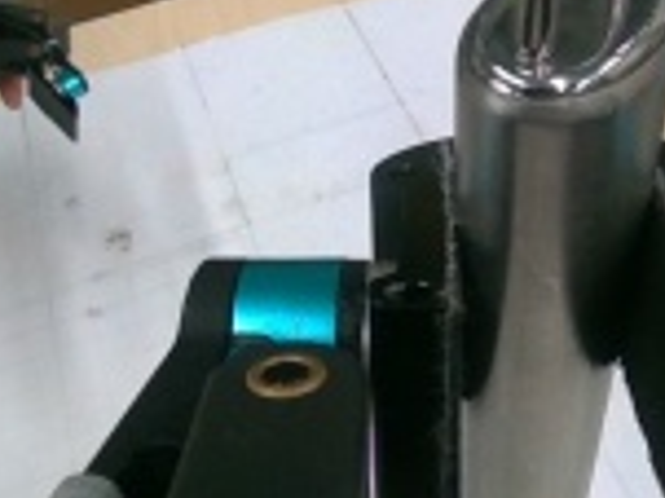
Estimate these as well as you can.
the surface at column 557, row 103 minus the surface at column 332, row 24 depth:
-0.663m
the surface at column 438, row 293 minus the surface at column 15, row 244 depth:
-0.555m
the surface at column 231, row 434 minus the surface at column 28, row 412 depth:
-0.485m
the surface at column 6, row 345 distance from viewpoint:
0.581m
